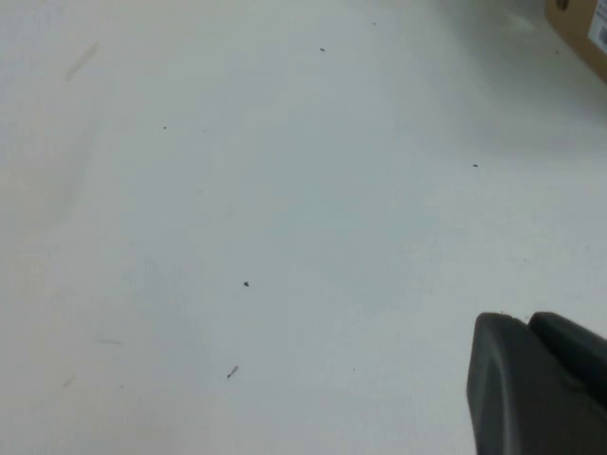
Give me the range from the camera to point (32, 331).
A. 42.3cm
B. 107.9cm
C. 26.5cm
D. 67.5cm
C

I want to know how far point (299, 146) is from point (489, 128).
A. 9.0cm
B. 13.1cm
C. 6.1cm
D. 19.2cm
B

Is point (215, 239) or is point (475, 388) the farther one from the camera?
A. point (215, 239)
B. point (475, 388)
A

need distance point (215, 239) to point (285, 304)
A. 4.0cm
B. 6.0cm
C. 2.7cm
B

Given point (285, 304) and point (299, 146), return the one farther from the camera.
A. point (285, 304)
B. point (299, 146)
B

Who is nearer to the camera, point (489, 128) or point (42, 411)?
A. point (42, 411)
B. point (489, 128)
A

